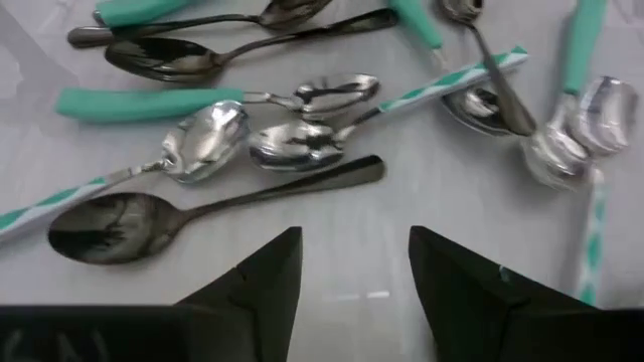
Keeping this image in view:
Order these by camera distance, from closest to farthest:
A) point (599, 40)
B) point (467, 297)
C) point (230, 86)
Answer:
point (467, 297)
point (230, 86)
point (599, 40)

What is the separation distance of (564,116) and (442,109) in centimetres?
7.1

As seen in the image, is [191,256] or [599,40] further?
[599,40]

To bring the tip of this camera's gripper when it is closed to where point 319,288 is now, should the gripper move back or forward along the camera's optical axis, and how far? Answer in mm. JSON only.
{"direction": "forward", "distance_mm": 49}

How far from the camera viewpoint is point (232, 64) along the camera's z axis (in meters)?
0.226

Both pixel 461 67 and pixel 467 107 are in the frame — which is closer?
pixel 467 107

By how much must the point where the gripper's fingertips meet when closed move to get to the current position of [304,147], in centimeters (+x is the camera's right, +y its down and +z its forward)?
(-2.1, -3.7, 6.1)

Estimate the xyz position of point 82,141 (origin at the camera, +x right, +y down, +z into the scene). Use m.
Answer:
(-0.148, -0.025, 0.197)

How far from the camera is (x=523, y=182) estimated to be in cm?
18.5

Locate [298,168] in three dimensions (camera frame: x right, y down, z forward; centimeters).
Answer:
(-1.3, -0.7, 17.1)

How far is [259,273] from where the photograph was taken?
0.233 ft

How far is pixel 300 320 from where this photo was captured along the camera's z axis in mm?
151

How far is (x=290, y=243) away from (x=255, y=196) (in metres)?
0.094

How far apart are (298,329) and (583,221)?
0.526 ft

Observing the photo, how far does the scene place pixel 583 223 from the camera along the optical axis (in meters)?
0.173

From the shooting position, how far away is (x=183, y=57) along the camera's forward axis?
20.1 centimetres

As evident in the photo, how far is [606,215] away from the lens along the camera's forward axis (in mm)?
175

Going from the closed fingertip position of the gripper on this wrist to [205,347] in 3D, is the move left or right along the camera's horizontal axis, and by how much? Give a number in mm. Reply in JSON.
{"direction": "left", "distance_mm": 25}

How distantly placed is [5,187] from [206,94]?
123mm

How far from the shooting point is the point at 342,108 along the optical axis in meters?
0.188

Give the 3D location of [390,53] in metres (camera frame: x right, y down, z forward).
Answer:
(0.048, -0.092, 0.233)

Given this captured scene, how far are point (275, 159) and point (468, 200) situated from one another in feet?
0.354

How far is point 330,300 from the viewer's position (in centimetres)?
15.5

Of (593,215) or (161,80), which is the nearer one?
(593,215)

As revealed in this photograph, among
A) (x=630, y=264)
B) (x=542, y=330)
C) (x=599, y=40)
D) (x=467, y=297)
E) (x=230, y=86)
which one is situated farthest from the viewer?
(x=599, y=40)

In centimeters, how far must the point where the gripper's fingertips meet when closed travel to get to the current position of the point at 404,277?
6.5

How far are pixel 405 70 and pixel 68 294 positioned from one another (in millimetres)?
233
